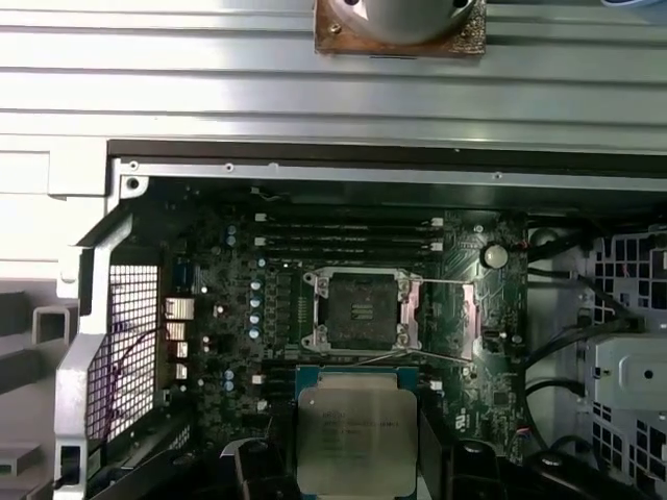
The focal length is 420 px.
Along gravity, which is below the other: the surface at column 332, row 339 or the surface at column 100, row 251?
the surface at column 332, row 339

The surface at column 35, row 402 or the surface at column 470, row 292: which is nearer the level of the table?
the surface at column 35, row 402

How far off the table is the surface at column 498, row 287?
1.7 centimeters

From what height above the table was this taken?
37.6 centimeters

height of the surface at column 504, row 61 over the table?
0.0 centimeters

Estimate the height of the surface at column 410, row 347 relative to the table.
2.5 centimeters

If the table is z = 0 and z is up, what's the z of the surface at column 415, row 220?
2.2 centimeters

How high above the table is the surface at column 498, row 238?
2.0 centimeters

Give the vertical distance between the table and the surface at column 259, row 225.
2.6 centimeters

